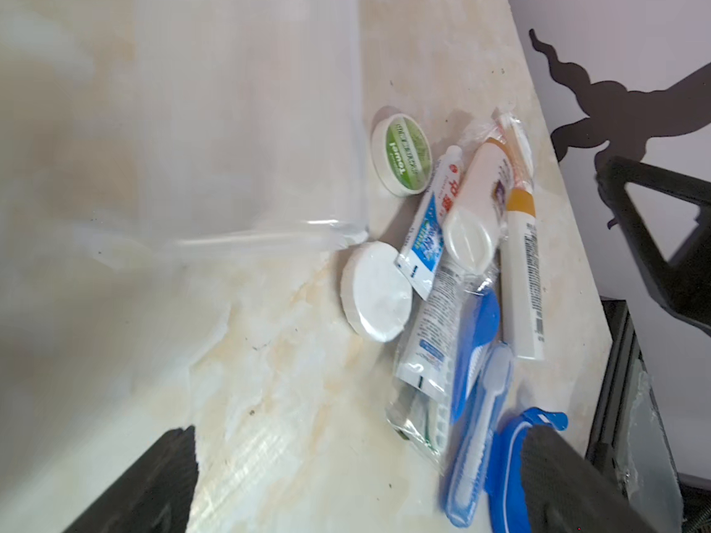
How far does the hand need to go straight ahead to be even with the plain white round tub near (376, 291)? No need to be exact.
Something like 11 centimetres.
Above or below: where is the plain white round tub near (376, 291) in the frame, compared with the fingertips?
The plain white round tub near (376, 291) appears above the fingertips in the frame.
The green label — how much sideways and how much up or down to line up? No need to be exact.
The offset is 3 centimetres right and 1 centimetre up.
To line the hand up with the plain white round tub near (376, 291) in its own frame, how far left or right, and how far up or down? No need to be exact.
The alignment correction needed for the plain white round tub near (376, 291) in the gripper frame is 1 centimetre right and 4 centimetres down.
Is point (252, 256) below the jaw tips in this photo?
No.
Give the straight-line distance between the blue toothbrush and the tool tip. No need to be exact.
That's about 18 centimetres.
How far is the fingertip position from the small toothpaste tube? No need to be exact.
About 15 centimetres from the small toothpaste tube.
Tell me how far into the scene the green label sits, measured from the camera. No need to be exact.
The green label sits about 25 centimetres away.
